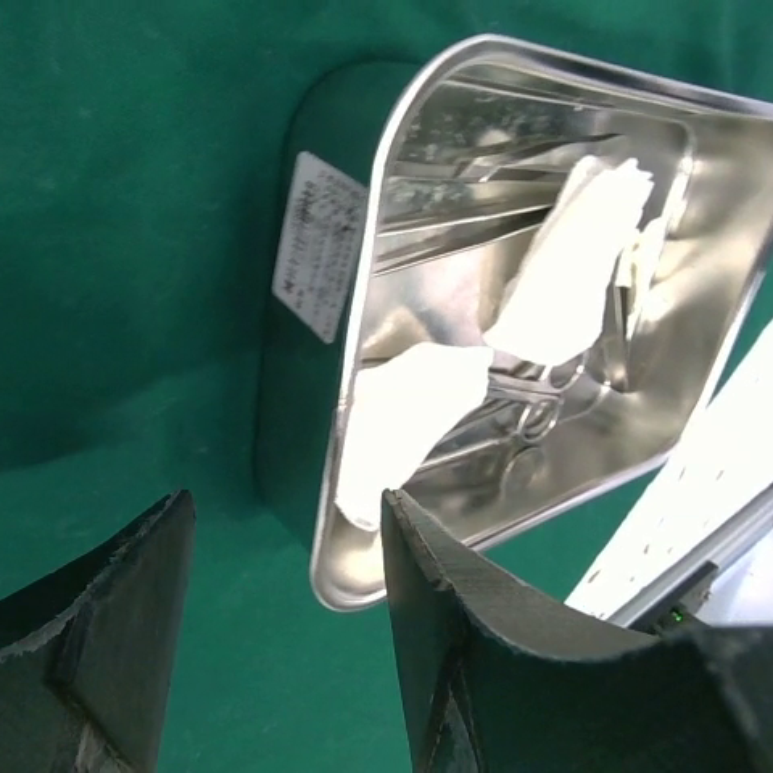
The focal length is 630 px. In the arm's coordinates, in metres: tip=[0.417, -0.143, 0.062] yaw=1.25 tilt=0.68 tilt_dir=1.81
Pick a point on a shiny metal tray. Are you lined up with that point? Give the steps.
Shiny metal tray: at (464, 145)
Where the gripper would land if it went straight down: (203, 414)
Error right in the picture: about 0.096 m
Error up in the picture: about 0.068 m
Picture right, in the arm's axes = (cos(yaw), sin(yaw)) = (cos(1.25), sin(1.25)) = (0.315, 0.949)
Picture up, in the arm's axes = (-sin(yaw), cos(yaw)) = (-0.949, 0.315)
Move = error right * picture right + error up * picture up = 0.096 * (0.315, 0.949) + 0.068 * (-0.949, 0.315) = (-0.034, 0.113) m
Target = tip + move = (0.417, -0.143) + (-0.034, 0.113) = (0.383, -0.030) m
Distance to move = sqrt((-0.034)^2 + 0.113^2) = 0.118 m
Lined up (within 0.02 m)? 0.118 >= 0.02, so no
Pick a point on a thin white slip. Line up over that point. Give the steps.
Thin white slip: at (411, 398)
Where the gripper would land if it went straight down: (203, 414)
Error right in the picture: about 0.073 m
Error up in the picture: about -0.013 m, after correcting for the viewing angle (in raw pixels, the point is above the landing spot)
Picture right, in the arm's axes = (cos(yaw), sin(yaw)) = (cos(1.25), sin(1.25)) = (0.315, 0.949)
Picture up, in the arm's axes = (-sin(yaw), cos(yaw)) = (-0.949, 0.315)
Move = error right * picture right + error up * picture up = 0.073 * (0.315, 0.949) + (-0.013) * (-0.949, 0.315) = (0.035, 0.065) m
Target = tip + move = (0.417, -0.143) + (0.035, 0.065) = (0.452, -0.078) m
Distance to move = sqrt(0.035^2 + 0.065^2) = 0.074 m
Already lined up (within 0.02 m)? 0.074 >= 0.02, so no
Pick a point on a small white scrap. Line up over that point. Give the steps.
Small white scrap: at (554, 301)
Where the gripper would land if it went straight down: (203, 414)
Error right in the picture: about 0.133 m
Error up in the picture: about 0.013 m
Picture right, in the arm's axes = (cos(yaw), sin(yaw)) = (cos(1.25), sin(1.25)) = (0.315, 0.949)
Picture up, in the arm's axes = (-sin(yaw), cos(yaw)) = (-0.949, 0.315)
Move = error right * picture right + error up * picture up = 0.133 * (0.315, 0.949) + 0.013 * (-0.949, 0.315) = (0.030, 0.130) m
Target = tip + move = (0.417, -0.143) + (0.030, 0.130) = (0.447, -0.013) m
Distance to move = sqrt(0.030^2 + 0.130^2) = 0.133 m
Already lined up (within 0.02 m)? 0.133 >= 0.02, so no
